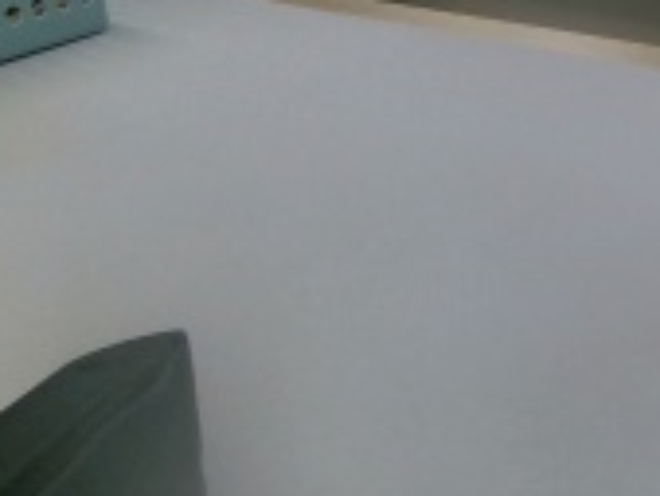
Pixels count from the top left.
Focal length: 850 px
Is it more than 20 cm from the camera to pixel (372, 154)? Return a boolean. True
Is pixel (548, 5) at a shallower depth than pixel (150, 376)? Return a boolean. False
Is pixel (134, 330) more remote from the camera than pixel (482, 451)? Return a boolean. True
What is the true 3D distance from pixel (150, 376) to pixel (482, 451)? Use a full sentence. The segment joining pixel (150, 376) and pixel (482, 451) has a length of 13.9 cm.
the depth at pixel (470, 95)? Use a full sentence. The range from the camera to pixel (470, 95) is 40.8 cm.
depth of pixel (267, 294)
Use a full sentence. From where the picture was taken, pixel (267, 294) is about 27.7 cm away.
